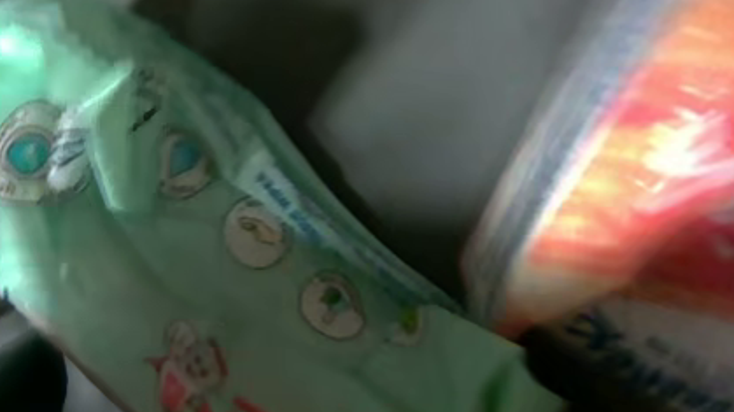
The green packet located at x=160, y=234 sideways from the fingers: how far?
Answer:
17 mm left.
